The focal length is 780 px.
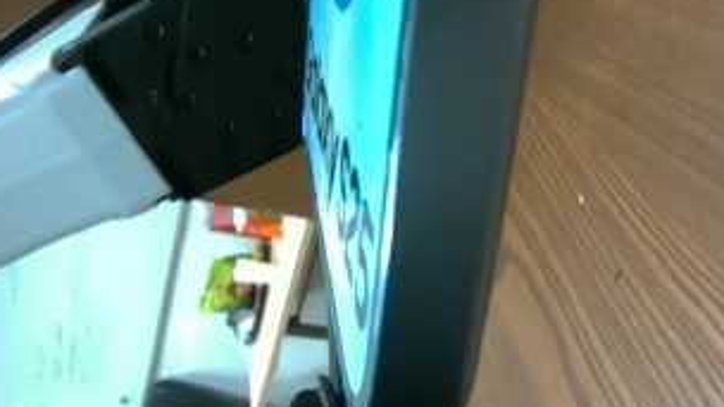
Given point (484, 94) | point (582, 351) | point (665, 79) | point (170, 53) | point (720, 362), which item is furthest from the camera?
point (582, 351)

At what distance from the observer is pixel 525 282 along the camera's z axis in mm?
539

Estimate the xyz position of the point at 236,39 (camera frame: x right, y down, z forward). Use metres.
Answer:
(-0.034, -0.044, 0.205)

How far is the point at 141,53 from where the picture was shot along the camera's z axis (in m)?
0.211

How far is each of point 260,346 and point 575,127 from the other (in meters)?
2.087

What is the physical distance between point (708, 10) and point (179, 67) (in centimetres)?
29.5

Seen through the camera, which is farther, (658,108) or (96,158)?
(658,108)

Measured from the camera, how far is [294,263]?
2276mm

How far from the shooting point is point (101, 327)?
2657mm

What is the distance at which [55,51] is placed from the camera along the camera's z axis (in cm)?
22.4

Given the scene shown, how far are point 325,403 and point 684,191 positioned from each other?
340mm

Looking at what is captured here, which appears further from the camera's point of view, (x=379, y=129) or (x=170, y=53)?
(x=170, y=53)

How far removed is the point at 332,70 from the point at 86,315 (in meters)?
2.746

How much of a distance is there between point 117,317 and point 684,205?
250.2cm

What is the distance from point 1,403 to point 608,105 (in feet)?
9.109

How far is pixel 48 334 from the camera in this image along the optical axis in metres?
2.646

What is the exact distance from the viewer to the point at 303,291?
2384 mm

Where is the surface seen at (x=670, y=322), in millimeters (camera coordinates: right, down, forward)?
(151, 58, 381)

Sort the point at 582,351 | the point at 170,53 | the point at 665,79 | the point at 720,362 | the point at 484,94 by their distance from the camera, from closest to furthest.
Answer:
1. the point at 484,94
2. the point at 170,53
3. the point at 720,362
4. the point at 665,79
5. the point at 582,351

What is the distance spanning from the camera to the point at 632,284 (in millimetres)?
415

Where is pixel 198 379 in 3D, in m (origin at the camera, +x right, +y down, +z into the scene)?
(-0.577, 0.620, 2.790)

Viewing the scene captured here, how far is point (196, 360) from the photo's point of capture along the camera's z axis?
2.757 metres
